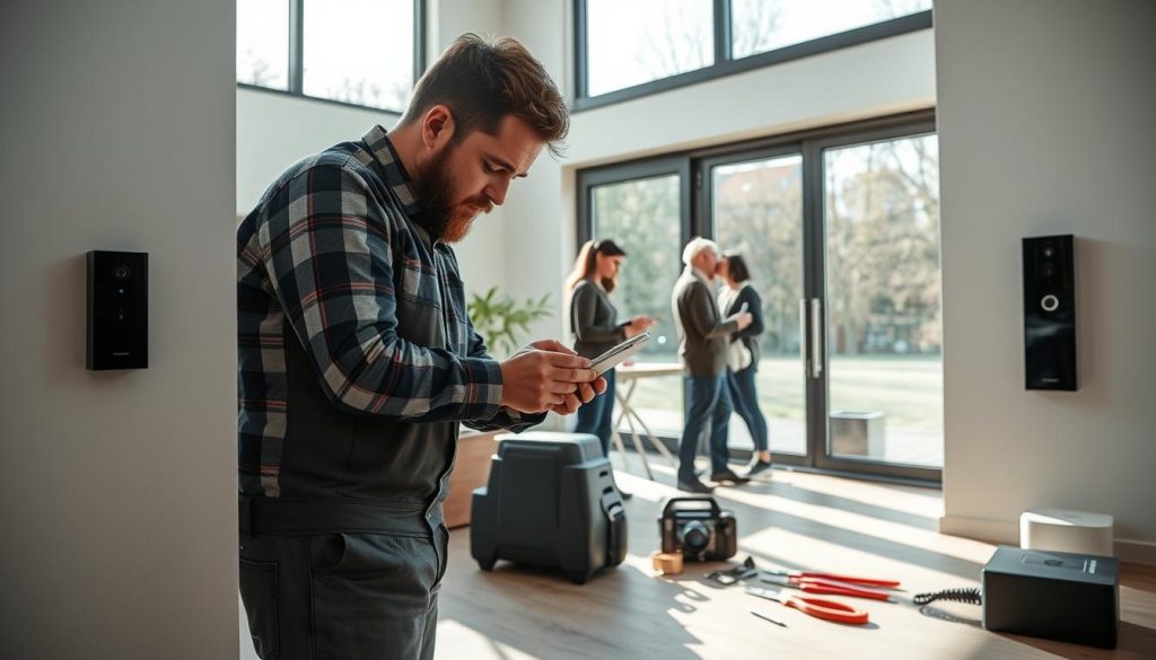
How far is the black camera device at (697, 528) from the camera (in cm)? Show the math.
Endpoints: (658, 528), (737, 528)
Real size ≈ 33.5 cm
Size in the image = 737 - 658 = 79 px
Focal length ≈ 880 px
Depth = focal length * real size / size in the image = 880 * 33.5 / 79 = 373.2 cm
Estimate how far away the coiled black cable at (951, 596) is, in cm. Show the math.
Endpoints: (912, 597), (982, 596)
Real size ≈ 25.2 cm
Size in the image = sqrt((982 - 912)^2 + (597 - 596)^2) = 70 px
Depth = focal length * real size / size in the image = 880 * 25.2 / 70 = 316.8 cm
